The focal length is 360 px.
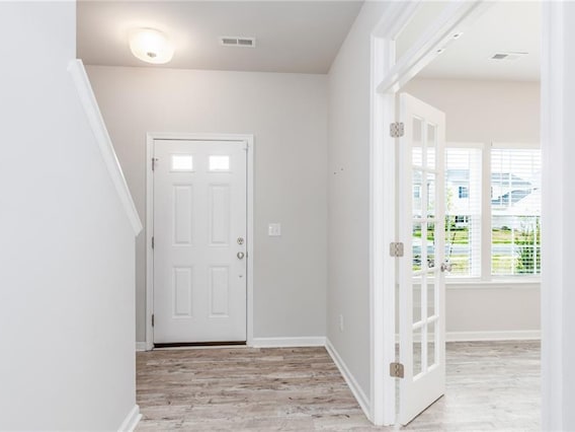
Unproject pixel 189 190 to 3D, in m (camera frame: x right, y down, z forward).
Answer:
(-0.98, -0.26, 3.56)

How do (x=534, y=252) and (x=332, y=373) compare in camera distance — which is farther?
(x=534, y=252)

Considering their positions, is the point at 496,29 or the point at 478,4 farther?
the point at 496,29

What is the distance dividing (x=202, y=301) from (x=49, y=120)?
257cm

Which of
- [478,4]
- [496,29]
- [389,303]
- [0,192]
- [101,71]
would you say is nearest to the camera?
[0,192]

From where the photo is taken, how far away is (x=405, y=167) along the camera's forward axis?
2203 mm

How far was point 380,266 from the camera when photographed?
7.27 feet

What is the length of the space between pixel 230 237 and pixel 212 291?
0.57 metres

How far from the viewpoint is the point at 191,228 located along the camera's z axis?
356 centimetres

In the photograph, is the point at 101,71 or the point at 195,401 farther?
the point at 101,71

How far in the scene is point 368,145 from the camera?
2336mm

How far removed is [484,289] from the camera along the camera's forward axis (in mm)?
3853

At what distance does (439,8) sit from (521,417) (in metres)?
2.65

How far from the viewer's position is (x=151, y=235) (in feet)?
11.5

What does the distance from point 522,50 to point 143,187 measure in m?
3.65

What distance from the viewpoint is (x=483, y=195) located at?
3.84m

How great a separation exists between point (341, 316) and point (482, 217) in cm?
197

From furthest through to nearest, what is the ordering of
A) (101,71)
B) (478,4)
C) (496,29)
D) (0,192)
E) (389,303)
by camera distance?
(101,71) → (496,29) → (389,303) → (478,4) → (0,192)

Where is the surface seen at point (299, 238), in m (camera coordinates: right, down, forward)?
(0.12, 0.23, 3.69)

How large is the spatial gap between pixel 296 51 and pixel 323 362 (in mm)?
2754

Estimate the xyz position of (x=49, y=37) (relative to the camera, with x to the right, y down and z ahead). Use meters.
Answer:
(-0.91, -0.68, 1.34)

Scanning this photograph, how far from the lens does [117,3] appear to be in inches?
95.7

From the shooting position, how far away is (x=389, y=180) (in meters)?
2.21
